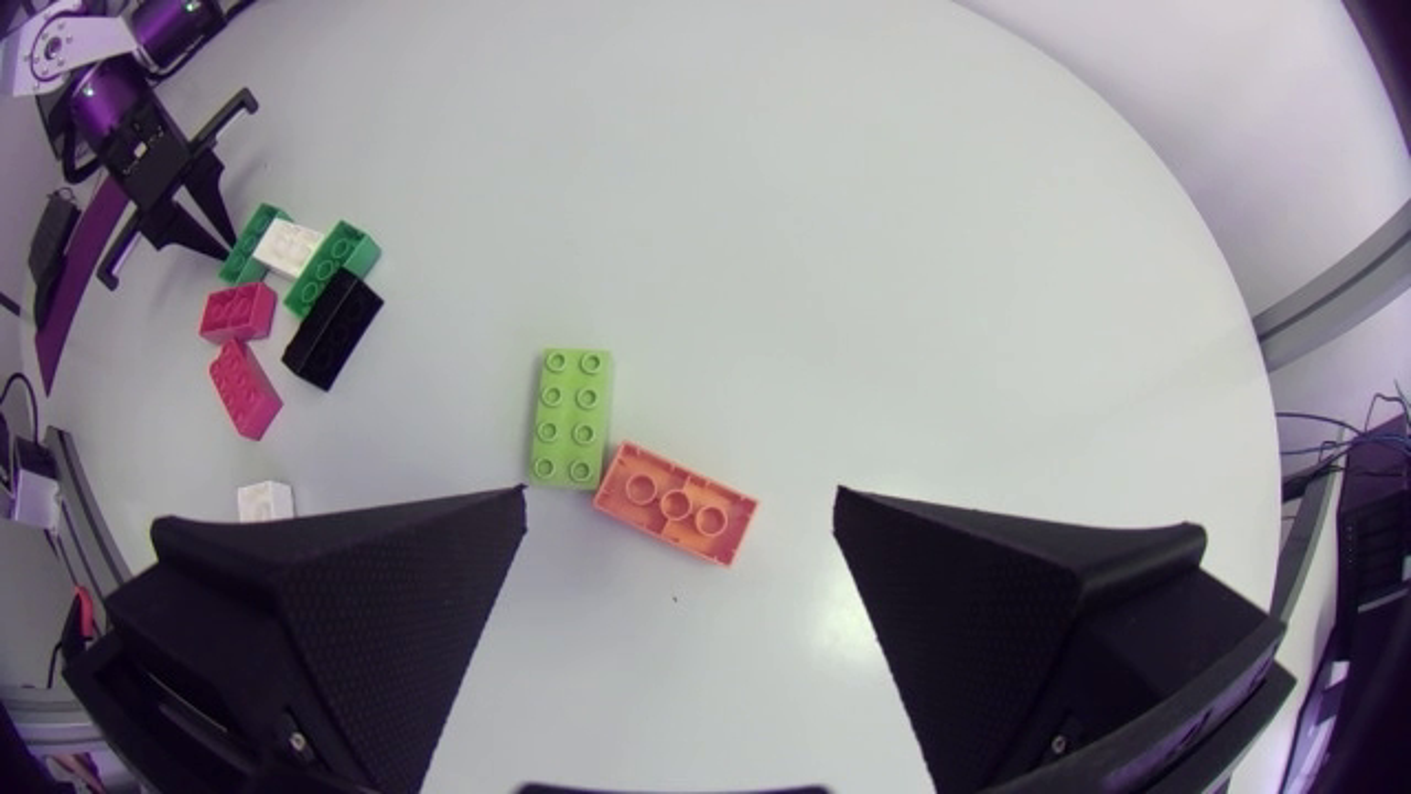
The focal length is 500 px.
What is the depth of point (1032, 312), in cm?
26.2
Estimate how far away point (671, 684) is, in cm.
19.5
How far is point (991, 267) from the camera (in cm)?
27.0
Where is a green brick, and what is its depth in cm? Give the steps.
Pixel: (576, 373)
Endpoints: (563, 485), (579, 349)
Span in the image = sqrt((579 - 563)^2 + (485 - 349)^2) = 137 px
Physical span: about 6.1 cm
Distance = focal length * physical span / span in the image = 500 * 6.1 / 137 = 22.3 cm
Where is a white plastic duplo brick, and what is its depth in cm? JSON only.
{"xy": [267, 497], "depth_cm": 18.9}
